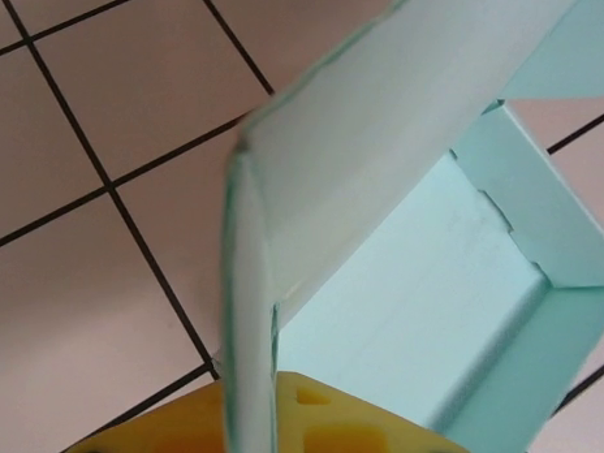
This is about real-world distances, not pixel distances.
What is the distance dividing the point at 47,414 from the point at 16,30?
20.3cm

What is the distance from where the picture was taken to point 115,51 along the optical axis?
0.272 meters

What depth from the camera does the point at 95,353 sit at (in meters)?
0.225

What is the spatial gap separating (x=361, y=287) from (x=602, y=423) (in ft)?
0.420

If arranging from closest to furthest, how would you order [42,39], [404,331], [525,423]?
[525,423], [404,331], [42,39]

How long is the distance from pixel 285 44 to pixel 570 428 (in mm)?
240

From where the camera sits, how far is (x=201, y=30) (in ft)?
0.933

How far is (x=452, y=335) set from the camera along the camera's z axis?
24.8 cm

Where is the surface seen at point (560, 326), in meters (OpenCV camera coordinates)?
(0.118, 0.045, 0.247)

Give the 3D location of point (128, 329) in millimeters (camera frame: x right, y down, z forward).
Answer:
(-80, 47, 231)

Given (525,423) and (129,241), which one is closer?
(525,423)

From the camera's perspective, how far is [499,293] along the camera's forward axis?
0.845 ft

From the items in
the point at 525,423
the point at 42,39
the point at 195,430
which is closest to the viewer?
the point at 195,430

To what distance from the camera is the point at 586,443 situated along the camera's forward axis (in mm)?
248

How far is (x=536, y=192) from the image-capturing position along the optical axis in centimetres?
24.0

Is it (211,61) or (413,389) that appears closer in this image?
(413,389)

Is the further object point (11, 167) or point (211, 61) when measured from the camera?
point (211, 61)

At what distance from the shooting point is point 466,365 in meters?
0.246

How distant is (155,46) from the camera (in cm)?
27.7

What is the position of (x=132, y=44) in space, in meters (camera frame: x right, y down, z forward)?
(-0.094, -0.101, 0.275)

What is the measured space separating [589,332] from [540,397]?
0.038 m

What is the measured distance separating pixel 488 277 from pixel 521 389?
53 millimetres

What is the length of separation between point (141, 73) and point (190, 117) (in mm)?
38
